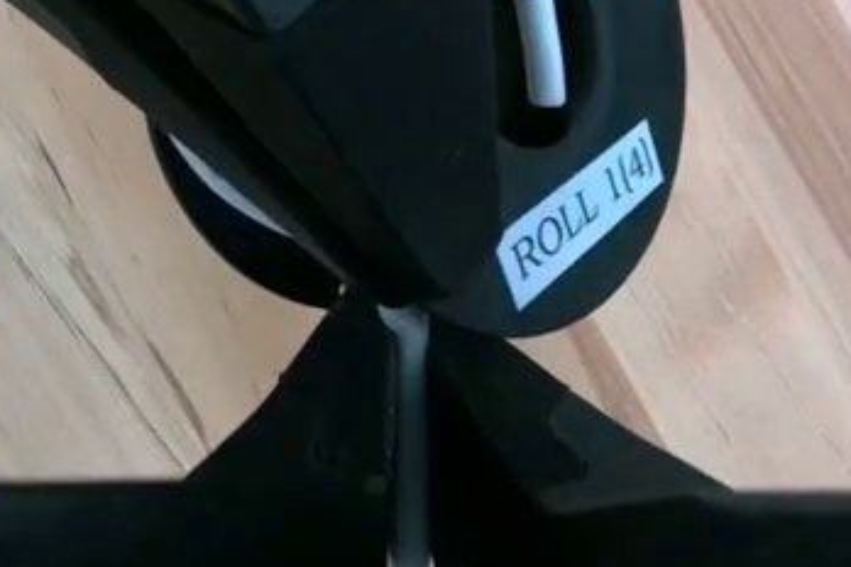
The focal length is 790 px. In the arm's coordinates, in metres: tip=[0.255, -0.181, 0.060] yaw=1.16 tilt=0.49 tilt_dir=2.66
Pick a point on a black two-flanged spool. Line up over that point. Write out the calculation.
Black two-flanged spool: pixel (544, 282)
Where the gripper would land: (363, 302)
Error right in the image ~ 0.015 m
Error up in the image ~ 0.004 m
Image right, in the arm's axes = (cos(yaw), sin(yaw)) = (cos(1.16), sin(1.16)) = (0.399, 0.917)
Image up, in the arm's axes = (-sin(yaw), cos(yaw)) = (-0.917, 0.399)
Move = error right * image right + error up * image up = 0.015 * (0.399, 0.917) + 0.004 * (-0.917, 0.399) = (0.002, 0.015) m
Goal = tip + move = (0.255, -0.181) + (0.002, 0.015) = (0.257, -0.166) m
Distance to move = sqrt(0.002**2 + 0.015**2) = 0.015 m
Lined up before moving (within 0.02 m)? 0.015 < 0.02, so yes
